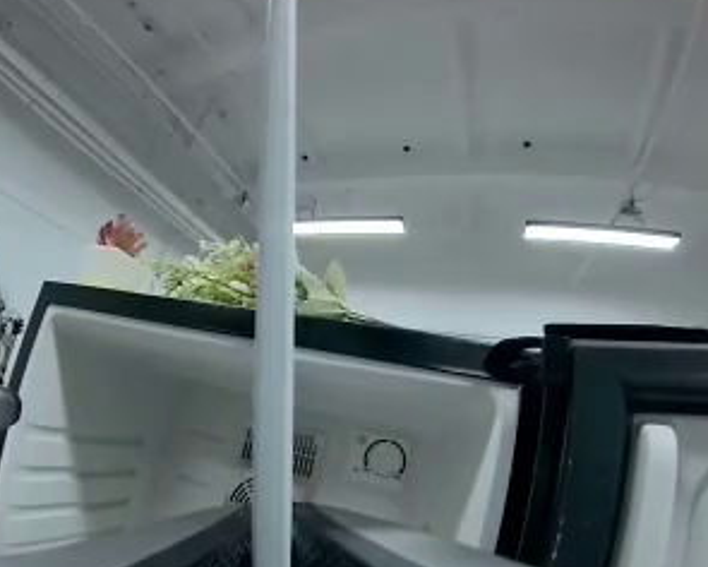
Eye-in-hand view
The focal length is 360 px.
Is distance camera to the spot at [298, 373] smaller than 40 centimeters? yes
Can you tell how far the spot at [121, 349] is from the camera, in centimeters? 28.7 centimeters
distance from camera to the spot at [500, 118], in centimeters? 317.6 centimeters
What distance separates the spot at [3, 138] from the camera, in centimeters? 206.7 centimeters
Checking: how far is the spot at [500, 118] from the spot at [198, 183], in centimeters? 312.7 centimeters
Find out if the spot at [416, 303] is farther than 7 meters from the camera no
